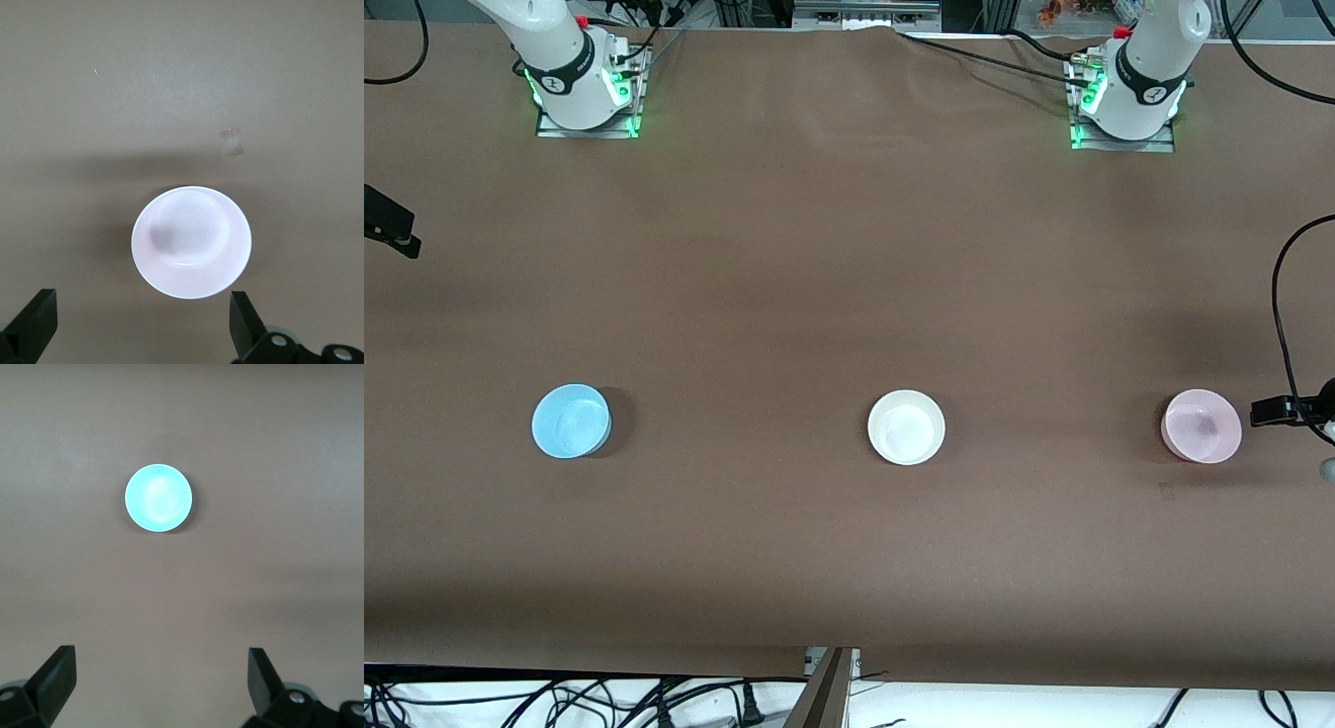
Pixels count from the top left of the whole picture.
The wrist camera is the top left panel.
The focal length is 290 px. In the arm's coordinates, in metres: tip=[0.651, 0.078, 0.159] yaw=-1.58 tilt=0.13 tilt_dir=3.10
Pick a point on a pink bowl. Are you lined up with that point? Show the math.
Pink bowl: pixel (191, 243)
Spot straight below the gripper: (153, 211)
Error right in the picture ≈ 0.041 m
Error up in the picture ≈ -0.042 m
Picture right, in the arm's axes = (cos(yaw), sin(yaw)) = (cos(-1.58), sin(-1.58)) = (-0.009, -1.000)
Picture up, in the arm's axes = (-sin(yaw), cos(yaw)) = (1.000, -0.009)
Move = error right × picture right + error up × picture up = 0.041 × (-0.009, -1.000) + (-0.042) × (1.000, -0.009) = (-0.042, -0.041) m
Target = tip + move = (0.651, 0.078) + (-0.042, -0.041) = (0.609, 0.037) m
Distance to move = √((-0.042)² + (-0.041)²) = 0.059 m
Lined up (within 0.02 m)? 0.059 ≥ 0.02, so no
